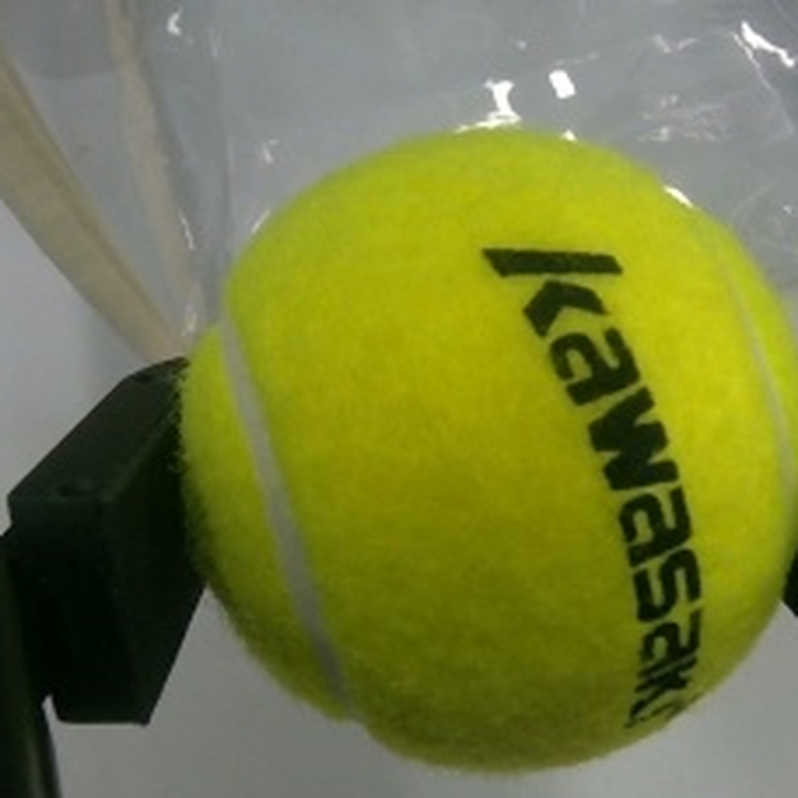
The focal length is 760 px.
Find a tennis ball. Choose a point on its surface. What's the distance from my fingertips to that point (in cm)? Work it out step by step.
Where the fingertips would meet: pixel (482, 464), depth ≈ 11.2 cm
Tennis ball: pixel (498, 414), depth ≈ 6.0 cm
Forward = object depth - fingertip depth = 6.0 - 11.2 = -5.2 cm
Right of the fingertips ≈ -0.3 cm
Down from the fingertips ≈ -0.7 cm
Straight-line distance = √(forward² + right² + down²) = √((-5.2)² + (-0.3)² + (-0.7)²) = 5.3 cm
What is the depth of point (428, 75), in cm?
26.9
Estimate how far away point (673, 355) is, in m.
0.064
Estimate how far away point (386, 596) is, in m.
0.062
